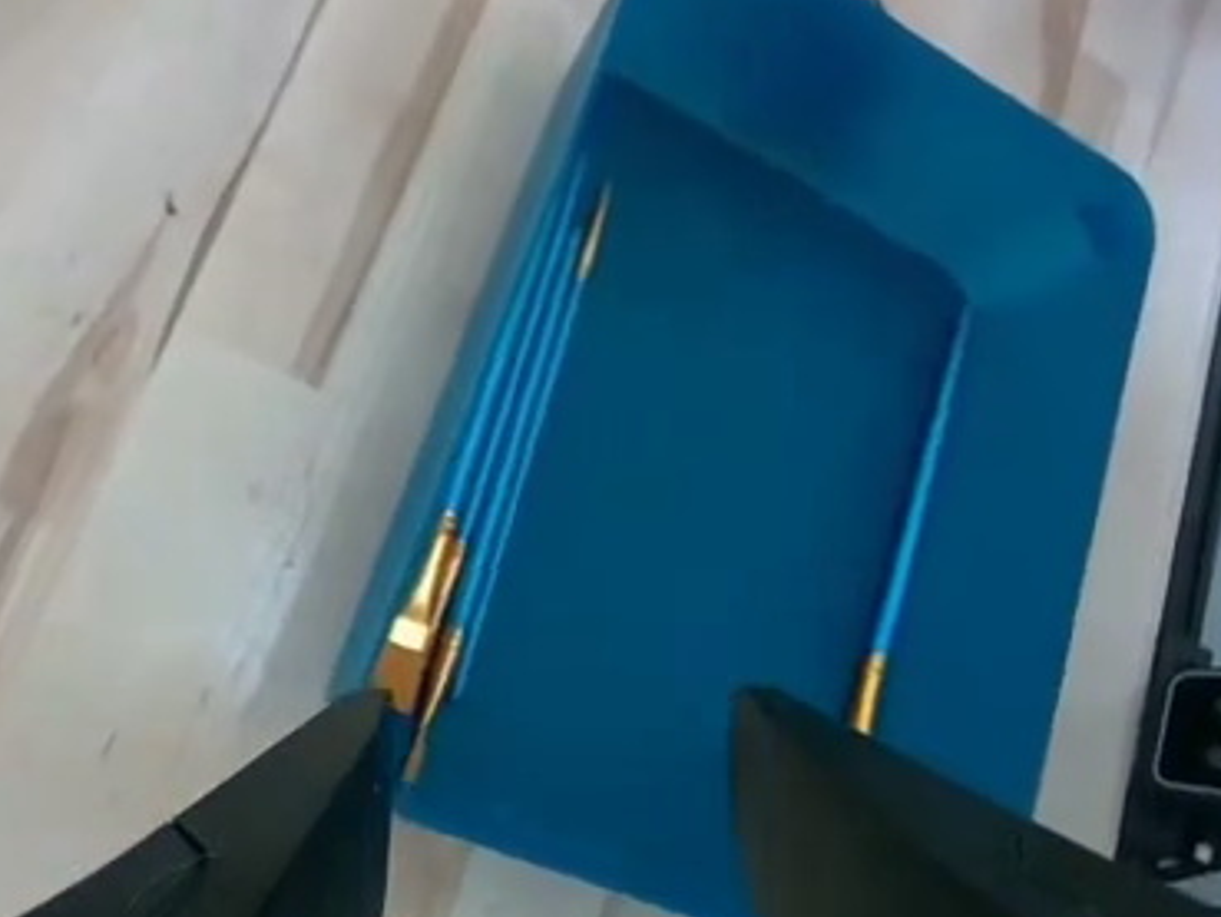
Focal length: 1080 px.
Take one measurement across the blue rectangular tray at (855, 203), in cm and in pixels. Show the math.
Actual size ≈ 26.0 cm
Edges: (624, 891), (948, 58)
Size in pixels = √((948 − 624)² + (891 − 58)²) = 894 px
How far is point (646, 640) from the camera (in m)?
0.33
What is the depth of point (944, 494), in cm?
35.8
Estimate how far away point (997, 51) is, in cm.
40.7
